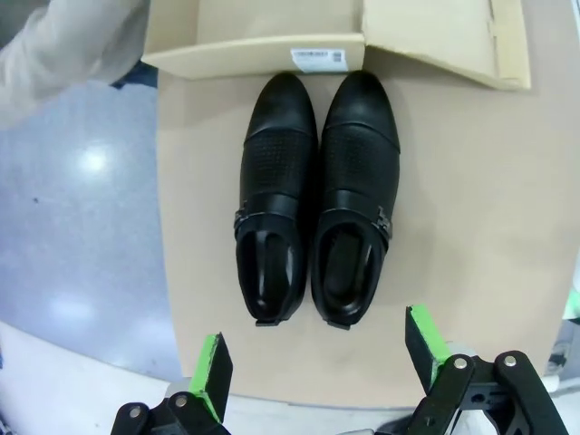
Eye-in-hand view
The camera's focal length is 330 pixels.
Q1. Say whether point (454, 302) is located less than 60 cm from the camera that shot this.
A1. yes

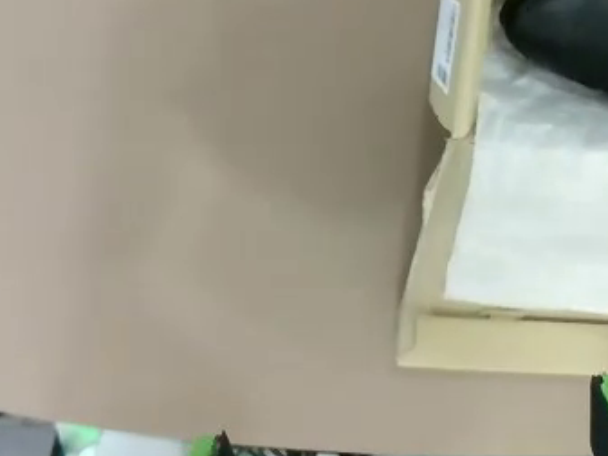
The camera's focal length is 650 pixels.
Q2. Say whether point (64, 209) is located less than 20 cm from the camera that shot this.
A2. no

